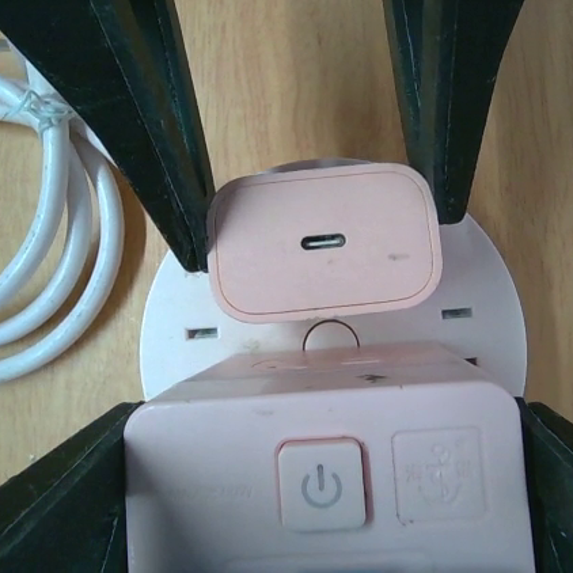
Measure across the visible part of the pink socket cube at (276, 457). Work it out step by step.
Actual span ≈ 5.9 cm
Endpoints: (125, 457), (523, 457)
Span in the image = 523 − 125 = 398 px
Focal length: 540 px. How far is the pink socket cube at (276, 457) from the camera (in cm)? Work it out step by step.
Distance = focal length × actual span / span in the image = 540 × 5.9 / 398 = 8.0 cm
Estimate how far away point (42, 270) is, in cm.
17.7
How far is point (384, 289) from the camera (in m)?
0.096
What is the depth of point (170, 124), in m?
0.084
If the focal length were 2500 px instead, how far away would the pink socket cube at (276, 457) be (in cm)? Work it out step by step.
Distance = focal length × actual span / span in the image = 2500 × 5.9 / 398 = 37.1 cm
